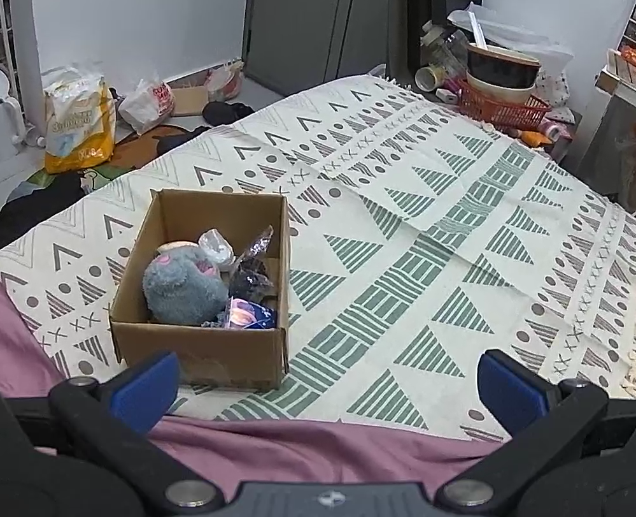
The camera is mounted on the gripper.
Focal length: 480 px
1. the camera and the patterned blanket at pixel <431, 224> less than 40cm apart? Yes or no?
no
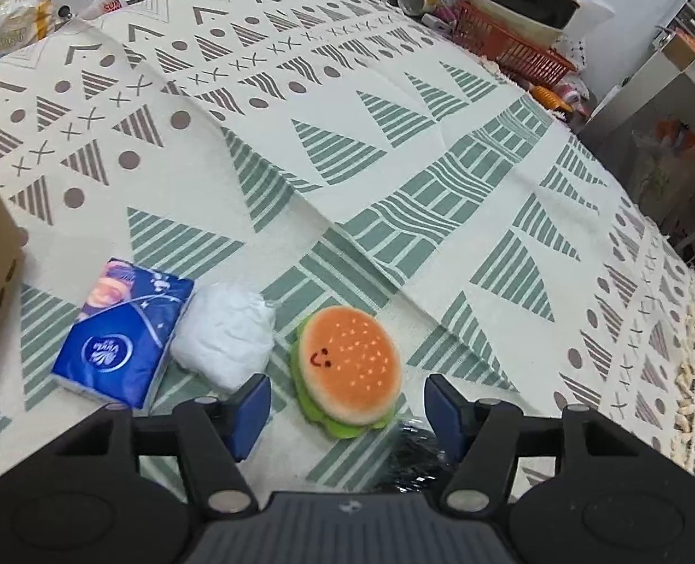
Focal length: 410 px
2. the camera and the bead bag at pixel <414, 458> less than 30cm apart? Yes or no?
yes
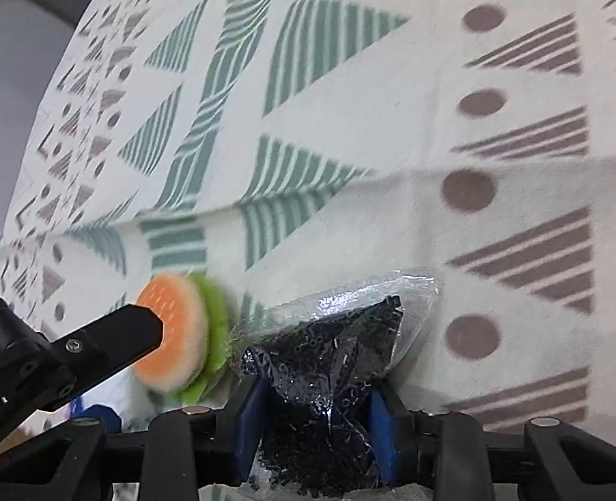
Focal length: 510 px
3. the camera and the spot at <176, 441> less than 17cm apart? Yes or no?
yes
